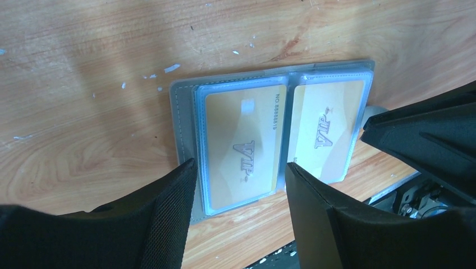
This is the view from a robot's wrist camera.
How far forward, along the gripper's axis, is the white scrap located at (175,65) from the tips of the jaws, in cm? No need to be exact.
The white scrap located at (175,65) lies ahead of the gripper tips, along the gripper axis, by 3 centimetres.
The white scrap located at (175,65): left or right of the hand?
For alignment with the white scrap located at (175,65), the direction of travel is left.
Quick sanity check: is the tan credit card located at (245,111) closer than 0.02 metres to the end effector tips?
no
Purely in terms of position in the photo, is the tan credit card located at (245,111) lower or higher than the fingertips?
In the photo, the tan credit card located at (245,111) appears higher than the fingertips.
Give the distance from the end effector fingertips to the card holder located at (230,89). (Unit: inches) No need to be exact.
The distance from the fingertips to the card holder located at (230,89) is 2 inches.
